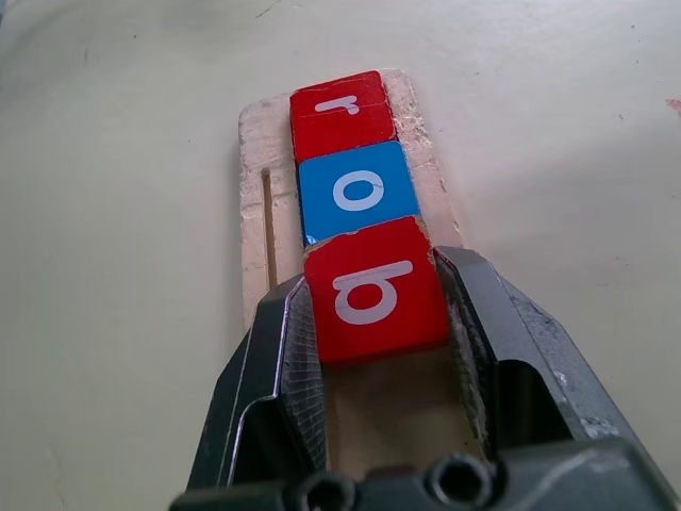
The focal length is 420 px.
what is distance of the spot at <407, 245> to the camera
Use m. Round it. Use a full sentence.
Answer: The spot at <407, 245> appears at a camera distance of 0.10 m.
Can you estimate how far the wooden tray seen at <253, 160> is from the spot at <222, 109>? Use m. Round it. Use a full sentence.
Answer: The straight-line distance between the spot at <222, 109> and the wooden tray seen at <253, 160> is 0.03 m.
Judging from the image, how far is the spot at <384, 72> from the spot at <264, 307>? Use m. Round it. Use a full sentence.
Answer: The vector from the spot at <384, 72> to the spot at <264, 307> has a length of 0.10 m.
So how far away from us is the wooden tray seen at <253, 160> in this picture? Use m. Round it. Use a full sentence.
Answer: The depth of the wooden tray seen at <253, 160> is 0.13 m.
